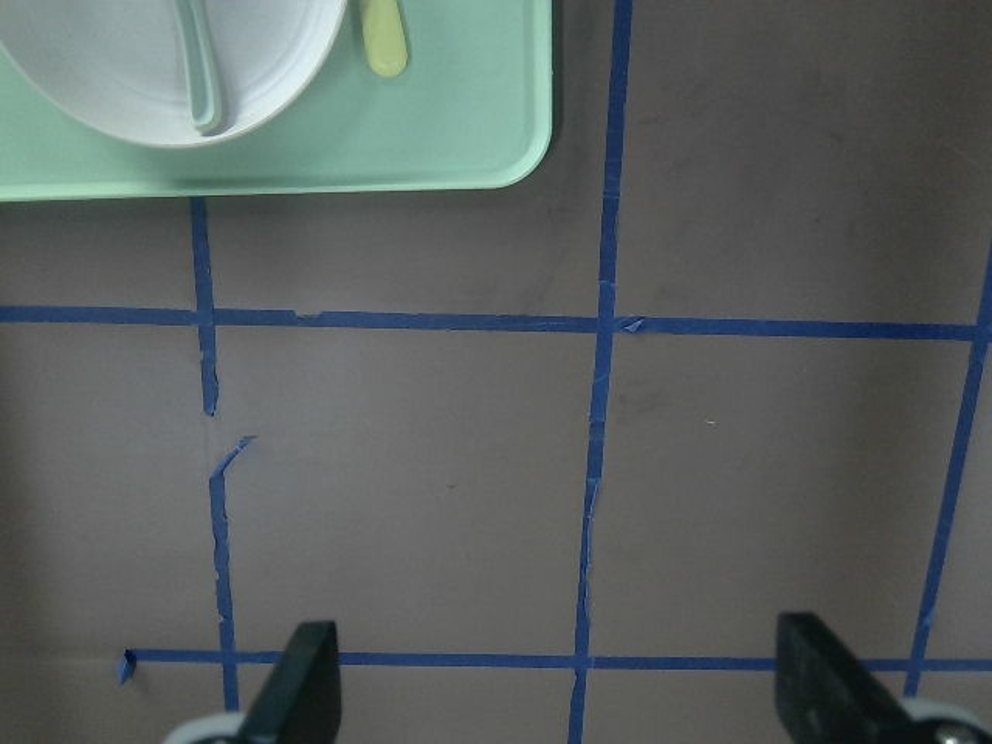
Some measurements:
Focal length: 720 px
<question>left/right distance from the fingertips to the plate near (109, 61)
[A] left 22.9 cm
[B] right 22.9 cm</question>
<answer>A</answer>
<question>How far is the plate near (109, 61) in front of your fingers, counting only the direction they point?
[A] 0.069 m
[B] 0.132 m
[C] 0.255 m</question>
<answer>C</answer>
